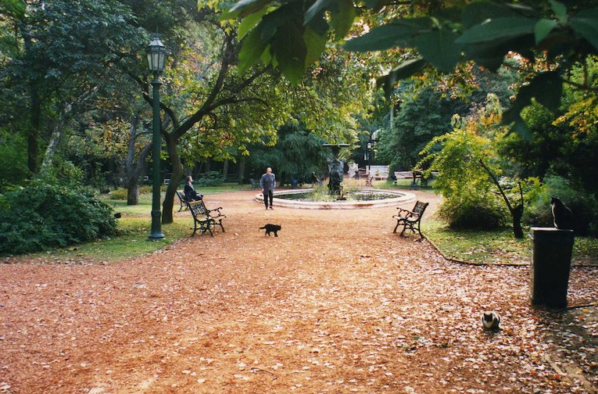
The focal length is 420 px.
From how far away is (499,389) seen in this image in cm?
377

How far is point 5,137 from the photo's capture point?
42.3 ft

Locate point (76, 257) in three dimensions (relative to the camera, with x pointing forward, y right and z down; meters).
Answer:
(9.34, -4.87, 1.33)

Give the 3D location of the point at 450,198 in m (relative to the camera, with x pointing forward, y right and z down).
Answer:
(12.86, 4.64, 0.04)

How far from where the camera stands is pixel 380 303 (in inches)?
245

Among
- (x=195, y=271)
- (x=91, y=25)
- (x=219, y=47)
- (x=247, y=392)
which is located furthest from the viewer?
(x=219, y=47)

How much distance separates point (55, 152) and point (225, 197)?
1128 cm

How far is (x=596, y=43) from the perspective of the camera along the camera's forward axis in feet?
2.42

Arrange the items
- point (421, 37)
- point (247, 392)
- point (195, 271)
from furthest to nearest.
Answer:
point (195, 271) → point (247, 392) → point (421, 37)

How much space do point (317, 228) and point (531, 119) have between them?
6.78m

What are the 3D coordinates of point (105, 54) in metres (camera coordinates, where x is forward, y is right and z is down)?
(10.90, -4.96, -3.65)

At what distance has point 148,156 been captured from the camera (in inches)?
1123

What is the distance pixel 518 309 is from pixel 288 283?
3.60 meters

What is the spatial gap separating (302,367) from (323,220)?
11.5 m

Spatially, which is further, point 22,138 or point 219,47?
point 219,47

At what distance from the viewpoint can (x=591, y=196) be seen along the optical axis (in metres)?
10.9

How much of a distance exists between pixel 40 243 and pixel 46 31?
5150 mm

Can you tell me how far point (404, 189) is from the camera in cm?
3200

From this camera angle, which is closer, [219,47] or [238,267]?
[238,267]

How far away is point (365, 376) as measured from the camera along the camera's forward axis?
408cm

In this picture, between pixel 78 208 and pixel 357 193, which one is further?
pixel 357 193

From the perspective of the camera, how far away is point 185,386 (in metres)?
3.95

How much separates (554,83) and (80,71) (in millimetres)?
12203
